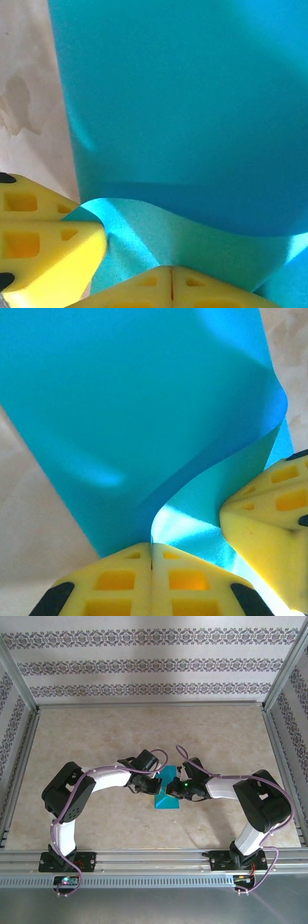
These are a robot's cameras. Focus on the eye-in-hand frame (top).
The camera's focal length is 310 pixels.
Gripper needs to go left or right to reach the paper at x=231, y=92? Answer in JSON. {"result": "right"}
